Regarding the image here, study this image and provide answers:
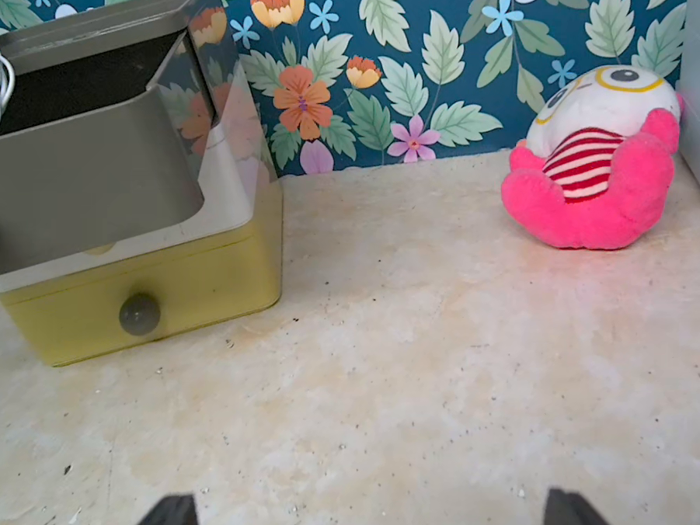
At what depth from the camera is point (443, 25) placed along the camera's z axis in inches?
20.81

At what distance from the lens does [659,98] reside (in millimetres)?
393

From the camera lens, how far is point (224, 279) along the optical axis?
1.321ft

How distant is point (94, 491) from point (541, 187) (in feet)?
1.139

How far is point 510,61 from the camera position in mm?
535

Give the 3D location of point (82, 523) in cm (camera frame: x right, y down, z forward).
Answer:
(-15.3, 13.9, 31.2)

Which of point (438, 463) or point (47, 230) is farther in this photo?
point (438, 463)

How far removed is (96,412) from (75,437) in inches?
0.79

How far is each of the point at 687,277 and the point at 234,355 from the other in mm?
320

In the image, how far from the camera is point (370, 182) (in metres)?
0.561

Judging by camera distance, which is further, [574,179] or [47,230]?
[574,179]

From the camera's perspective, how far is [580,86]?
0.431m

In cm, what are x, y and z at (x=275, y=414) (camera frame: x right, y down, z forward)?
(-4.7, 8.9, 34.1)

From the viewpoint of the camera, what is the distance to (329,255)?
47.0cm

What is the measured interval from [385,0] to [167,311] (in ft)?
1.175

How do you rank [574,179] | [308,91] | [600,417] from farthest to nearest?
[308,91] > [574,179] > [600,417]

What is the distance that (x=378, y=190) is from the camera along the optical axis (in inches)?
21.46

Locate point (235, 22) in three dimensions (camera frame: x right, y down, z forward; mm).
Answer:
(-126, -250, 565)

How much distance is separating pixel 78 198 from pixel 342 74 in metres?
0.396

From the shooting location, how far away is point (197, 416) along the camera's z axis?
0.354 meters

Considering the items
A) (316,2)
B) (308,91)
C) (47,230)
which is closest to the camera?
(47,230)

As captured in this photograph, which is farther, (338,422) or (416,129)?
(416,129)

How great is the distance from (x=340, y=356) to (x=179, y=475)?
12.2 centimetres
